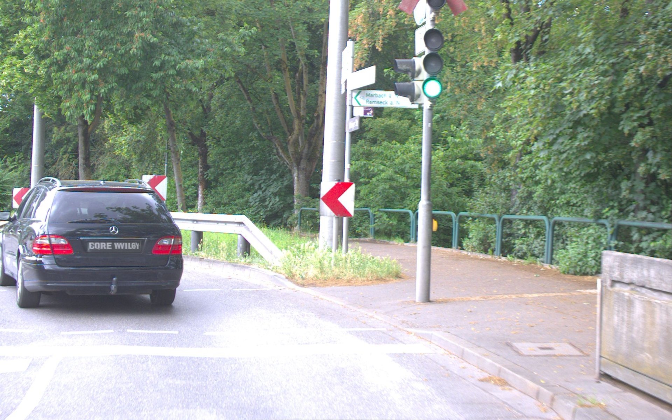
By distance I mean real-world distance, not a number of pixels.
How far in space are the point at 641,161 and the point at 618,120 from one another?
0.72 metres

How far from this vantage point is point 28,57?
33130 mm

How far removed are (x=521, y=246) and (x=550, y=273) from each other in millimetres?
6055

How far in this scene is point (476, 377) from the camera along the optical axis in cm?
954

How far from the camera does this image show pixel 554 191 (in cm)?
2206

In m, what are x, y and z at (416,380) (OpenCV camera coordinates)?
(0.64, 1.35, 9.31)

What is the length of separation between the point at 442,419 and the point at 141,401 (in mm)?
2132

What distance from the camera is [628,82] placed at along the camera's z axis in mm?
16845

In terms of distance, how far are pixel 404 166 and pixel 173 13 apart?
27.0 ft

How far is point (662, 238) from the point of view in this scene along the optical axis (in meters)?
16.9

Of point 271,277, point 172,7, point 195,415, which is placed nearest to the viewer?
point 195,415

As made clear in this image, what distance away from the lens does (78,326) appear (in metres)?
12.1

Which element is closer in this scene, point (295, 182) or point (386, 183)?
point (386, 183)

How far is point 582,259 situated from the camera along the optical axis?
18640 mm

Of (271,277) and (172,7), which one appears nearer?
(271,277)

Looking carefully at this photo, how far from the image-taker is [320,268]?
16.7 meters

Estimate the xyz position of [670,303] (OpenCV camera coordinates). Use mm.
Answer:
(2081, 598, 7410)

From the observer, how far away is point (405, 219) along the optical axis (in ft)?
105

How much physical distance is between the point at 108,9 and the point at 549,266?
12.8 meters

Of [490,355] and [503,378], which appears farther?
[490,355]

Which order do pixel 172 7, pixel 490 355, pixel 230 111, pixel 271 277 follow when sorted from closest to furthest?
pixel 490 355 → pixel 271 277 → pixel 172 7 → pixel 230 111

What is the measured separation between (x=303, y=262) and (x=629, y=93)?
202 inches

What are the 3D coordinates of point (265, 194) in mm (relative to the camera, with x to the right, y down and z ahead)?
(-2465, -421, 43288)
